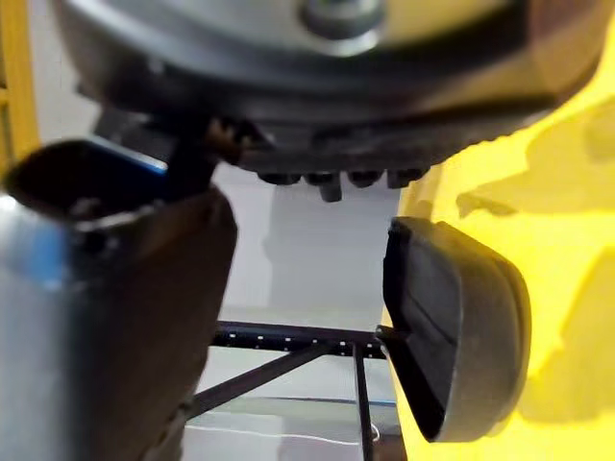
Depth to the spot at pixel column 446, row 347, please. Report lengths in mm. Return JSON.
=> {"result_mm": 207}
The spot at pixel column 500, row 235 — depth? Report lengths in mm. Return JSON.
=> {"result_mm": 205}
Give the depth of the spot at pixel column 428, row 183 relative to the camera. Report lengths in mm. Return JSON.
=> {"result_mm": 359}
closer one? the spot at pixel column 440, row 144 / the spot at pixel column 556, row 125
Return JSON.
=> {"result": "spot at pixel column 440, row 144"}
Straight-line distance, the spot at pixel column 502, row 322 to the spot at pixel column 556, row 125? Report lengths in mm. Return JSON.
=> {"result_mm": 114}
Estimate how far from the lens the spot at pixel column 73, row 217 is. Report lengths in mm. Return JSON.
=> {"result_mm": 39}
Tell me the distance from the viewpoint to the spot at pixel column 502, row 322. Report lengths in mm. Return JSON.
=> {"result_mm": 147}
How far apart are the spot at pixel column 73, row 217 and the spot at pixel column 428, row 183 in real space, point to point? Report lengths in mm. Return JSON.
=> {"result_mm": 370}
